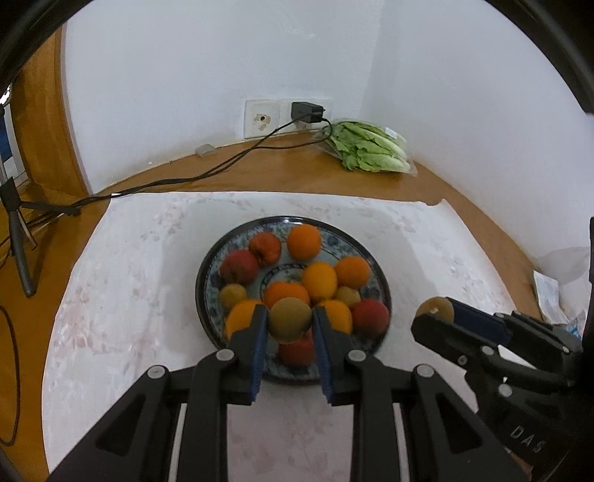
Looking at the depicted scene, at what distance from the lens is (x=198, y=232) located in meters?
0.24

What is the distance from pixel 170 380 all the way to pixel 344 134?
0.48 meters

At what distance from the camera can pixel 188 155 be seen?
37.9 cm

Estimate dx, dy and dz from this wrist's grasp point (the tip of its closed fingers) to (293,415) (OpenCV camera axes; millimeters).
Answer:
(4, 84, 6)

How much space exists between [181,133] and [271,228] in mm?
279

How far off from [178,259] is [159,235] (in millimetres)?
49

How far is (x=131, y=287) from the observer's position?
183 mm

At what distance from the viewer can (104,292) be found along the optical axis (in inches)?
6.74

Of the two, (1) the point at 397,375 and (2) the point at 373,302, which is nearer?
(1) the point at 397,375

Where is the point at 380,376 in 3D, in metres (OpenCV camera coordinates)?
(0.031, 0.042, 0.065)

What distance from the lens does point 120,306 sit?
0.547 feet

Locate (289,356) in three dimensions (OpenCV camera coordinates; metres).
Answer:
(0.001, 0.071, 0.146)

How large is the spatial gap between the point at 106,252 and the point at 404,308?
336mm

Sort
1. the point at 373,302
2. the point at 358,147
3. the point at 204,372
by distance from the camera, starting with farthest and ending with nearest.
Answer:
the point at 358,147 > the point at 373,302 > the point at 204,372

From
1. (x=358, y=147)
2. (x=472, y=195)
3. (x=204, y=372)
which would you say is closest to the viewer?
(x=204, y=372)

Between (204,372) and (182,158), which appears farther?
(182,158)

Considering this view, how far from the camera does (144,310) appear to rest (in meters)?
0.17

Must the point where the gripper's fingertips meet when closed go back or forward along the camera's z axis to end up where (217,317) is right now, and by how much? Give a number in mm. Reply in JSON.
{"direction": "forward", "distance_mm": 40}

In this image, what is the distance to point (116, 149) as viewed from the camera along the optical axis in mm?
270

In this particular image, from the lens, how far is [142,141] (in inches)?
11.71

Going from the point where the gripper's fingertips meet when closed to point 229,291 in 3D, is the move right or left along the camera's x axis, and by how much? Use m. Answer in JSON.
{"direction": "left", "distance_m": 0.045}

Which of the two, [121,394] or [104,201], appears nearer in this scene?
[121,394]

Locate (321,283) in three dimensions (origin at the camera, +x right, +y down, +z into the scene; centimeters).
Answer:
(2.7, 2.4, 18.1)

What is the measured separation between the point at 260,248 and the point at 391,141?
1.318 feet

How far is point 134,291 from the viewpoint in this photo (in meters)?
0.18

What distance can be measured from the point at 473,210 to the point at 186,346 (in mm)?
636

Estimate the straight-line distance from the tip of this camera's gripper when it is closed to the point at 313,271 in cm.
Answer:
6.4
